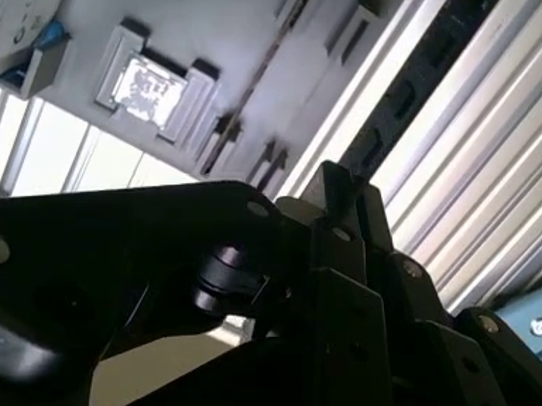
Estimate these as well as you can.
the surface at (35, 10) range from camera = 31.3 centimeters
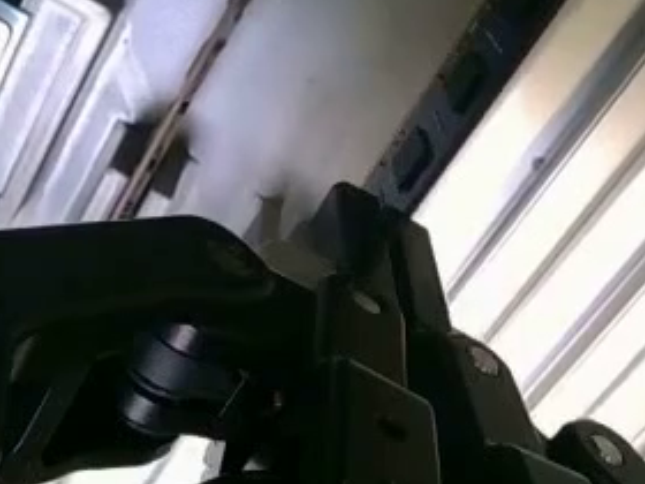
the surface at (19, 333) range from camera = 8.4 centimeters
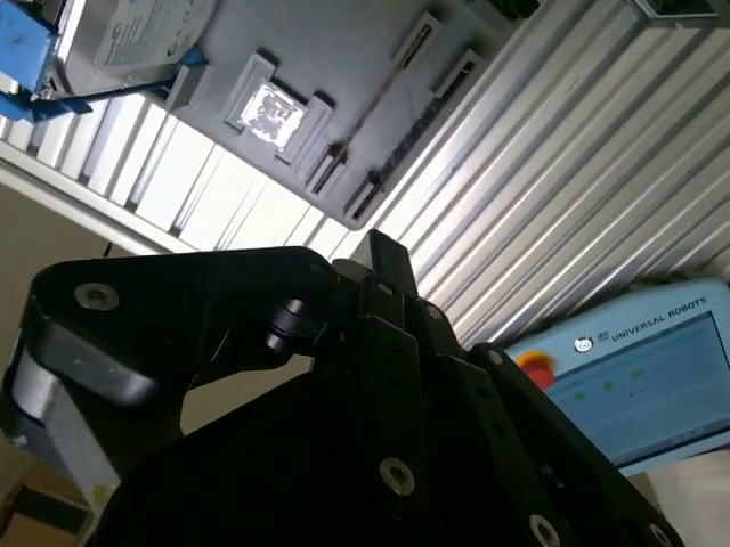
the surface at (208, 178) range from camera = 36.1 centimeters
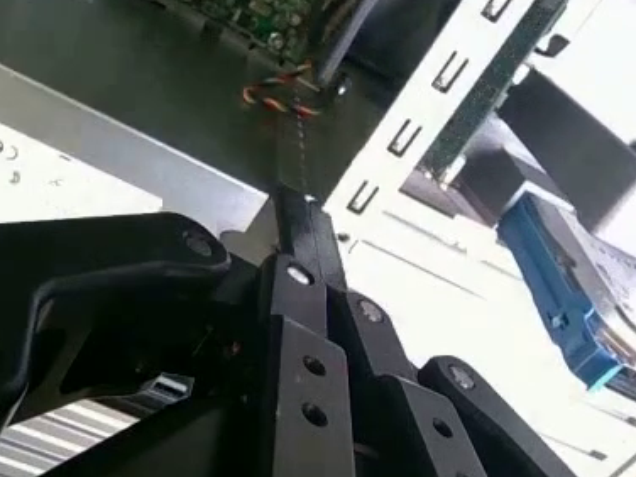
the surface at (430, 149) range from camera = 31.5 centimeters
